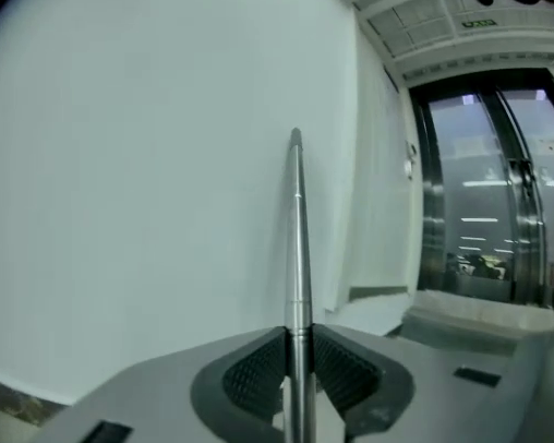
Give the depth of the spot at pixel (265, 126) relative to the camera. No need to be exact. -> 307 mm
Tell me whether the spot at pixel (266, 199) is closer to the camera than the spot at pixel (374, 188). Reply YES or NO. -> YES
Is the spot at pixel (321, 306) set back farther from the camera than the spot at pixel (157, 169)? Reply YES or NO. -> YES
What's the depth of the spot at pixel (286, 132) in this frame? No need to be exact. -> 334 mm
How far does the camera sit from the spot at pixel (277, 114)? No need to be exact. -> 324 mm
